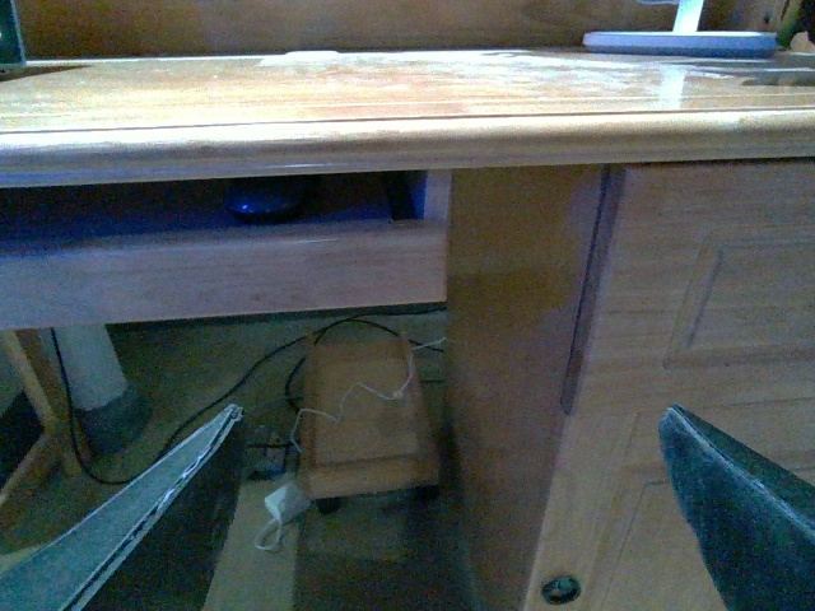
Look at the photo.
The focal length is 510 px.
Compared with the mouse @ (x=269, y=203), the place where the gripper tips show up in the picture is lower.
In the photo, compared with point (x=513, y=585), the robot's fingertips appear higher.
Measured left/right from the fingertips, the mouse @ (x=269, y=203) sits 9.0 cm left.
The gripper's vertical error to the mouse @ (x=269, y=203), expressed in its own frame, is 2.3 cm down.
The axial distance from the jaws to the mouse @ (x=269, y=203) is 21.1 cm.
